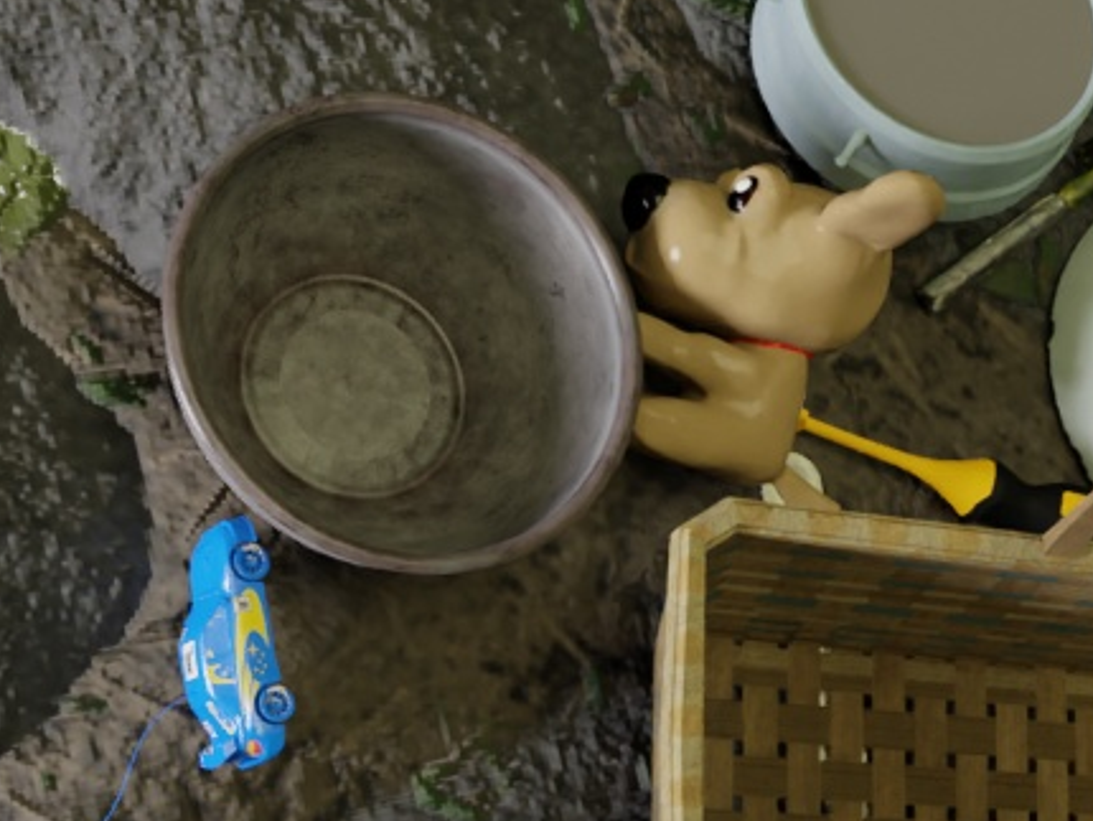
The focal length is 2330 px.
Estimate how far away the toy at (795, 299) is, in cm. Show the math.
Opposite edges: (778, 164), (778, 499)
Actual span ≈ 10.9 cm
Span in the image = 499 − 164 = 335 px
Distance from the camera = focal length × actual span / span in the image = 2330 × 10.9 / 335 = 75.8 cm
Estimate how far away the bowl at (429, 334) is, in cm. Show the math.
Opposite edges: (162, 334), (639, 334)
Actual span ≈ 14.6 cm
Span in the image = 639 − 162 = 477 px
Distance from the camera = focal length × actual span / span in the image = 2330 × 14.6 / 477 = 71.3 cm
